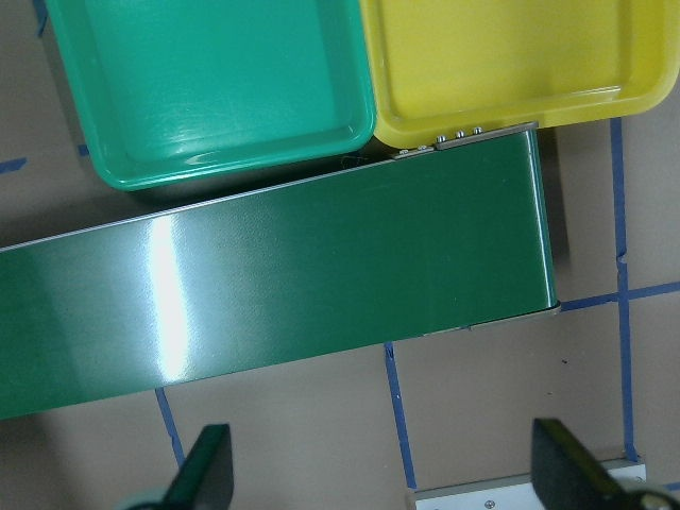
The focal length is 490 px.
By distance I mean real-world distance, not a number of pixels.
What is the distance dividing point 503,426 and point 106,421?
425mm

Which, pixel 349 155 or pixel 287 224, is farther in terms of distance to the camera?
pixel 349 155

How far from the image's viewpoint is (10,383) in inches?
17.18

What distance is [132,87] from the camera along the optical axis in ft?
1.442

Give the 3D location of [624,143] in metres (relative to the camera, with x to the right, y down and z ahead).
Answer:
(0.257, -0.101, 0.450)

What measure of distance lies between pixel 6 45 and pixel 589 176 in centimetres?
53.9

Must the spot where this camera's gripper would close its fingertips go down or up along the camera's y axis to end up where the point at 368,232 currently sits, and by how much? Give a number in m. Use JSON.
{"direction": "up", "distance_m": 0.076}

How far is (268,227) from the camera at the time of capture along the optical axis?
1.326ft

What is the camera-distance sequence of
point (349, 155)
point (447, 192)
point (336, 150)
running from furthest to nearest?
point (349, 155), point (336, 150), point (447, 192)

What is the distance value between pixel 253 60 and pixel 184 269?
7.51 inches

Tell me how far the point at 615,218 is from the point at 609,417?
216mm

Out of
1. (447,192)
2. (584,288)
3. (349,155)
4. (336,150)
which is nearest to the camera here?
(447,192)

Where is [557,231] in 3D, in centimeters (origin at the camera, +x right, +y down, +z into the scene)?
(20.5, -2.3, 47.1)

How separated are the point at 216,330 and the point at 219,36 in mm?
254

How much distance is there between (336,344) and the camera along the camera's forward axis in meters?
0.427

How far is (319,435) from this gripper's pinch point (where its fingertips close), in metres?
0.398

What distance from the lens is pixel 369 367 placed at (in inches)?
20.10

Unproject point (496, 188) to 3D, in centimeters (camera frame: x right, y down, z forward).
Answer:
(12.3, -5.3, 39.4)

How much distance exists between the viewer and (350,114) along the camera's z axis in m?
0.431

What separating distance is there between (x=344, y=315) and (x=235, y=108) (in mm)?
207

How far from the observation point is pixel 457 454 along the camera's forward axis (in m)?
0.537

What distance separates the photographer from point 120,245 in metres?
0.409

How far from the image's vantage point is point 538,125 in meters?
0.385

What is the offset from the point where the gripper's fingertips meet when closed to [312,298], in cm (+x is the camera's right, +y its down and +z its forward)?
(-3.7, -2.1, 25.8)

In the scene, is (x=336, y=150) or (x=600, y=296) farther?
(x=600, y=296)

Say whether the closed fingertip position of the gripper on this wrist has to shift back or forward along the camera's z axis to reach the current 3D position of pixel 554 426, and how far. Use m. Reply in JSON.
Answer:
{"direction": "back", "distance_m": 0.024}
